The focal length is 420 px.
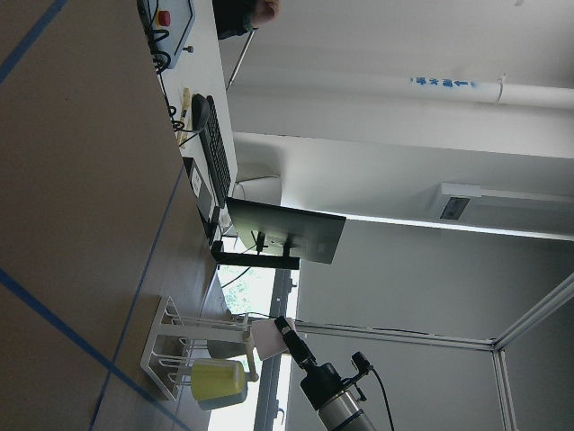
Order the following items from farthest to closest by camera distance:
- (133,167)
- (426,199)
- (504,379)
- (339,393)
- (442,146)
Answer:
(426,199)
(442,146)
(504,379)
(339,393)
(133,167)

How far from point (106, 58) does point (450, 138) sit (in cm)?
223.4

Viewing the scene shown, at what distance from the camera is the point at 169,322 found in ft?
2.63

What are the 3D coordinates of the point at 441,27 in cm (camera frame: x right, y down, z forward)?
(93.8, -114.4, 254.6)

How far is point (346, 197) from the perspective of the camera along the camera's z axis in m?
2.89

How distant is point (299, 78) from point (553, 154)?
1.51 metres

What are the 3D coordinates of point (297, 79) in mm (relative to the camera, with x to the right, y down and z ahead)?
(62, -816, 2519)

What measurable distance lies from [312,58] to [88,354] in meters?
2.53

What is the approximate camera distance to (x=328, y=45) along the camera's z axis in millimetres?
2726

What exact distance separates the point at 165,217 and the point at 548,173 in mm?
2462

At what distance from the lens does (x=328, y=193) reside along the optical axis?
288.1 cm

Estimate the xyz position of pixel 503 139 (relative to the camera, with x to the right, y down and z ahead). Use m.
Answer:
(1.240, -0.433, 2.398)

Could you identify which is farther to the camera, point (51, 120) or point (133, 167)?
point (133, 167)

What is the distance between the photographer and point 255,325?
764 mm

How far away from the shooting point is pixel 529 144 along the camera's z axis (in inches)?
93.67

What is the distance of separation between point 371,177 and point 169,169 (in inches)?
81.39

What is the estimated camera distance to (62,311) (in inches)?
18.28

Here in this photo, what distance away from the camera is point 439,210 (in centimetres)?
276.6

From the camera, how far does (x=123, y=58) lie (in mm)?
554

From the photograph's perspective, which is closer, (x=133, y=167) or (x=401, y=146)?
(x=133, y=167)

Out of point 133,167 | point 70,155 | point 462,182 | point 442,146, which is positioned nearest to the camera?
point 70,155

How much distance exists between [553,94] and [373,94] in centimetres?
102.3

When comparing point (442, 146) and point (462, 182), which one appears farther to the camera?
point (462, 182)
